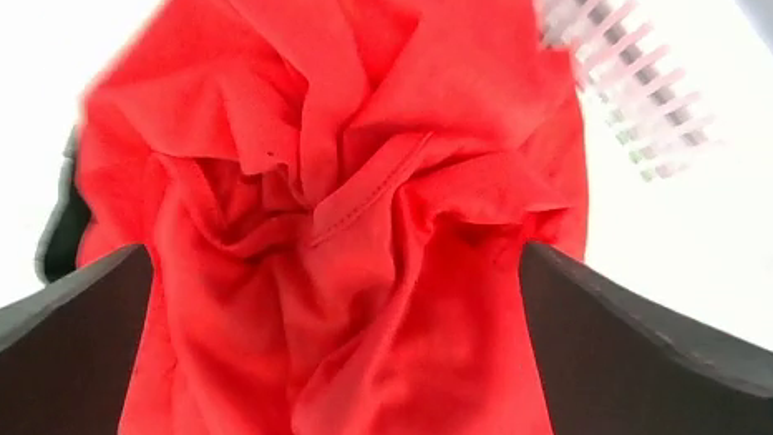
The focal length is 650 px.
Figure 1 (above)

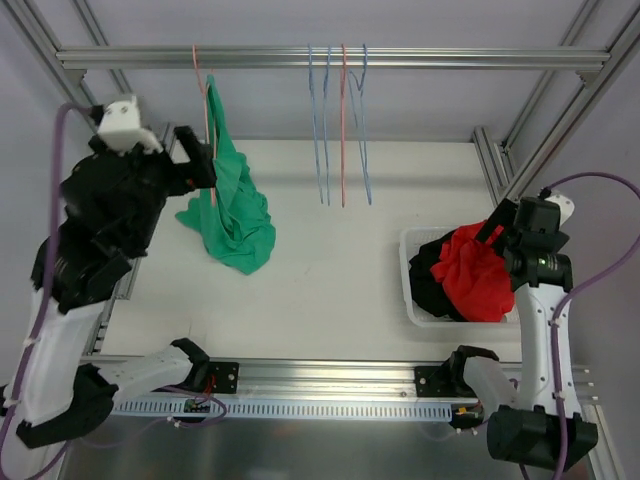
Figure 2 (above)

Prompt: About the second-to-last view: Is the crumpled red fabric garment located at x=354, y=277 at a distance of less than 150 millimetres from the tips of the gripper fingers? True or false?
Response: true

